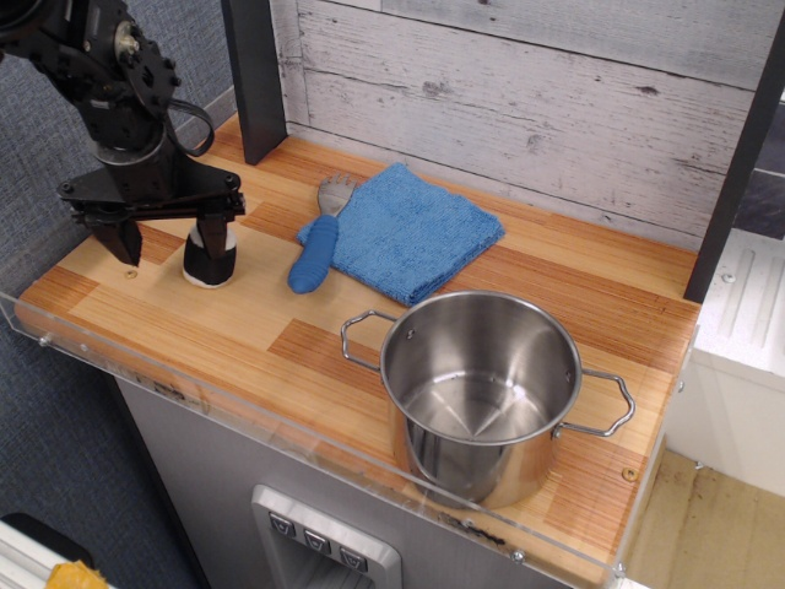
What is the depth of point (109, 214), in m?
0.444
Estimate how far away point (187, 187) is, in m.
0.433
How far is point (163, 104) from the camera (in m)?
0.380
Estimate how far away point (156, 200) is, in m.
0.426
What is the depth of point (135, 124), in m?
0.370
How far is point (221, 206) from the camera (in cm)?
44.8
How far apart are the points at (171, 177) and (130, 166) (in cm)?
4.3
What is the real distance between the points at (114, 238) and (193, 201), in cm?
5.3
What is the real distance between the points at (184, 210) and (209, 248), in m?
0.032
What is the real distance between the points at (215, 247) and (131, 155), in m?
0.095
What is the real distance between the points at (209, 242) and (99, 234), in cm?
6.4
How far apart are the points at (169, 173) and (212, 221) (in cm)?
3.7
